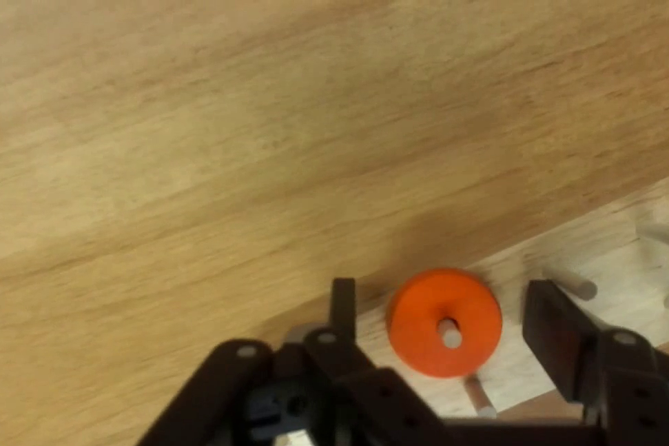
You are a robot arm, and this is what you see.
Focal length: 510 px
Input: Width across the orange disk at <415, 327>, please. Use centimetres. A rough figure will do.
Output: 4 centimetres
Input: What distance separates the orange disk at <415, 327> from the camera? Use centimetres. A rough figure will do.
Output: 16 centimetres
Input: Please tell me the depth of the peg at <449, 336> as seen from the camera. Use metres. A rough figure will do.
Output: 0.15 metres
